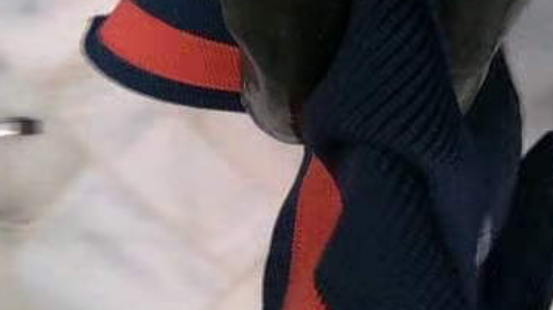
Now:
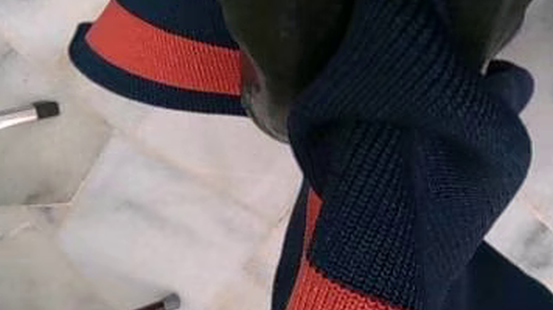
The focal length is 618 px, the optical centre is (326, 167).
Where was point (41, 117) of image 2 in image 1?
[18, 133]
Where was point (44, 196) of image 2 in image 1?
[5, 214]
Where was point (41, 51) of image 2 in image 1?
[32, 69]
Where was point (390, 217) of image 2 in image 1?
moved
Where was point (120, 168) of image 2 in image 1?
[89, 197]
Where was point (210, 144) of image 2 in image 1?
[184, 188]
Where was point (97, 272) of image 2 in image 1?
[45, 301]
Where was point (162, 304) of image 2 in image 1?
out of view
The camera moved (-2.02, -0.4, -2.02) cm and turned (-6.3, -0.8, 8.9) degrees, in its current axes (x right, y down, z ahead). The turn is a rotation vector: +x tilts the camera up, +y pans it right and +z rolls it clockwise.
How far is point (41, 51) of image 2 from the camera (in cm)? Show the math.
Same point in image 1: (32, 69)
Lens distortion: small
Without the rotation = (32, 69) rotated by (6.3, 0.8, -8.9) degrees = (20, 46)
Parallax in x = 20 - 41 = -21 px
Pixels from centre = 20 - 326 = -306 px
Depth = (focal length × move right - pixels from centre × move ahead) / parallax = (618 × (-2.02) - (-306) × (-2.02)) / (-21) = (-1248.36 - 618.12) / (-21) = -1866.48 / (-21) = 88.9 cm
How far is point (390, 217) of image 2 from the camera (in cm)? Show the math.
Same point in image 1: it moved, so can't triangulate
Depth by eye ≈ 6.5 cm
